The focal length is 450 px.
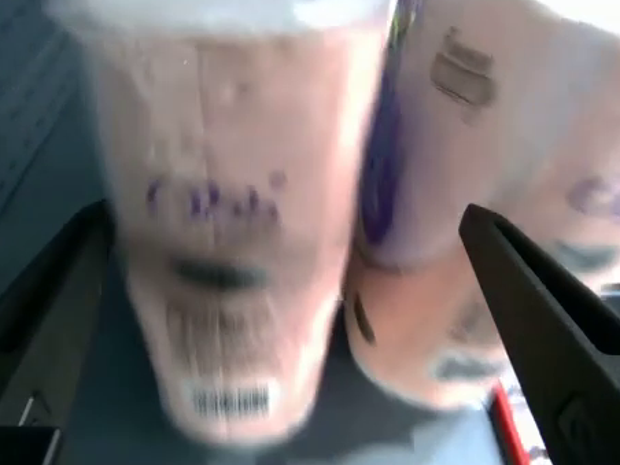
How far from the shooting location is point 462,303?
166 mm

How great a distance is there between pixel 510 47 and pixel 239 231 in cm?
8.2

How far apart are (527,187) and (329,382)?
15.2 cm

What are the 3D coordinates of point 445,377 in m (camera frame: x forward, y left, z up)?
(0.205, -0.059, -0.064)

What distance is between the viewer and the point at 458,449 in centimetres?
23.1

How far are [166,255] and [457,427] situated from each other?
19.4cm

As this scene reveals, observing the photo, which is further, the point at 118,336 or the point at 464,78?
the point at 118,336

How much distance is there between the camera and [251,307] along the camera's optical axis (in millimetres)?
123

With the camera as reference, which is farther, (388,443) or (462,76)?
(388,443)

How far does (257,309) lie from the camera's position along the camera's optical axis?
12.4 cm

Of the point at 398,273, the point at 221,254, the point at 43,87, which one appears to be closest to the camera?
the point at 221,254

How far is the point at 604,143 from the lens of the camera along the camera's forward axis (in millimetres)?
113

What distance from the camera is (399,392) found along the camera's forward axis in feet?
0.758

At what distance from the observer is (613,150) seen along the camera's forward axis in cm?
11.3

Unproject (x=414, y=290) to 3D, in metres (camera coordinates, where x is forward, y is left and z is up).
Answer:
(0.179, -0.040, -0.022)

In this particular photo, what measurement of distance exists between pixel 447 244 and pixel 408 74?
5.9cm

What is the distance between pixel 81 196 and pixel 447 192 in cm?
25.0

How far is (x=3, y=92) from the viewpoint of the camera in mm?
272

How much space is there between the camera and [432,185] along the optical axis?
15.4 centimetres

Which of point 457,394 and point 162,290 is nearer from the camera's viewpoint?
point 162,290

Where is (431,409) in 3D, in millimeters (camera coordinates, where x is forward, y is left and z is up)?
(241, -63, -93)

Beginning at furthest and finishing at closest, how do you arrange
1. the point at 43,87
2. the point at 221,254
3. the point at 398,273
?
the point at 43,87
the point at 398,273
the point at 221,254

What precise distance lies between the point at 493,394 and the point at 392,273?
10.9cm
